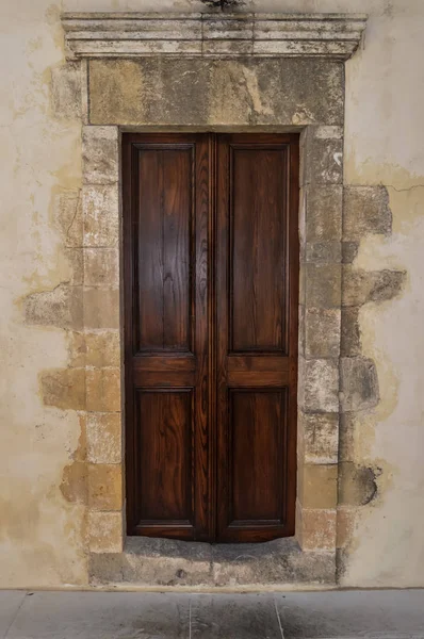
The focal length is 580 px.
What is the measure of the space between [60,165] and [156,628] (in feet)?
7.51

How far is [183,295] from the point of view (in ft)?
10.2

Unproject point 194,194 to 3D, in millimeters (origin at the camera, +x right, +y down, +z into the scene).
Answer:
(-92, -656, 3062)

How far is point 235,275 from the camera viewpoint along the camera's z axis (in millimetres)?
3115

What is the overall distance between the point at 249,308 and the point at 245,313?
37mm

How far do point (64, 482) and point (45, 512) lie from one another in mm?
188

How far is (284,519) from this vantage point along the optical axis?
321 centimetres

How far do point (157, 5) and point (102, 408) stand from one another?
2016 millimetres

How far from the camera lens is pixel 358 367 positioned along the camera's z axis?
3.02 meters

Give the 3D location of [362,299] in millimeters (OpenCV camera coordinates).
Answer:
(771, -101, 2986)

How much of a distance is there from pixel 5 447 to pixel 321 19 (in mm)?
2642

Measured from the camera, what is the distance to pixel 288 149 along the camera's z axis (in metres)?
3.06

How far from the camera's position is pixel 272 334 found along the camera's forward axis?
10.3 feet

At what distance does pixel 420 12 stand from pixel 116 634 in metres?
3.32

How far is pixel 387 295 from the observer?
299 cm

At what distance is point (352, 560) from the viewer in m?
3.09

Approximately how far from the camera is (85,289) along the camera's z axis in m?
2.95

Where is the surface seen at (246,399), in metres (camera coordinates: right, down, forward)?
(0.19, 0.43, 3.15)
